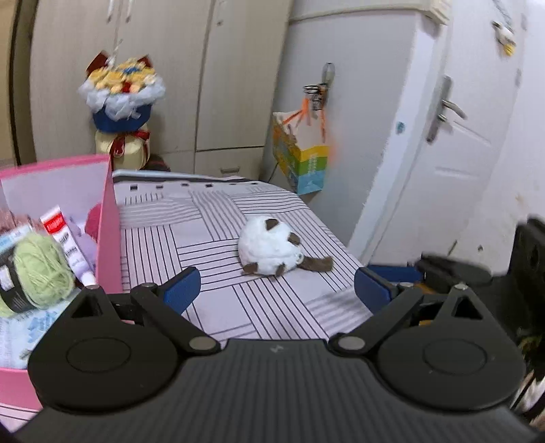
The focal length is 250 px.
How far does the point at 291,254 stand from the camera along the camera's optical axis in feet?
1.021

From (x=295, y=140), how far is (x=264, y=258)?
1.735ft

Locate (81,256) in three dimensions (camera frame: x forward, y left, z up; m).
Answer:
(0.221, 0.217, -0.052)

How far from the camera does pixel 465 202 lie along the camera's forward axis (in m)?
1.005

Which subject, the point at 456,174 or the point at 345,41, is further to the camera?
the point at 456,174

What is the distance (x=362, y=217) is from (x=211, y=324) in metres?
0.608

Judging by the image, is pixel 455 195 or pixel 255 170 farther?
pixel 255 170

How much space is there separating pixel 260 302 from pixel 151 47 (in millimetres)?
914

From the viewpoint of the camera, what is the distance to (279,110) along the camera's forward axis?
1099 mm

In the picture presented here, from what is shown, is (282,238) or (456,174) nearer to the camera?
(282,238)

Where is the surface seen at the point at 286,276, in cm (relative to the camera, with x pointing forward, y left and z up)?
(33.5, -1.6, -8.9)

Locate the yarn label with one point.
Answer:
[6,272]

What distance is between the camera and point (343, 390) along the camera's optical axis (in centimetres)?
4.3

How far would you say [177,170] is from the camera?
1.037 metres

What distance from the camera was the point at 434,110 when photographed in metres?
0.609

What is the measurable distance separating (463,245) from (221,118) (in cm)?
150.6

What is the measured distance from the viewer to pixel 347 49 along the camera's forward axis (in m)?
0.688

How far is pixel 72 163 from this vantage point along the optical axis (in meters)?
0.258
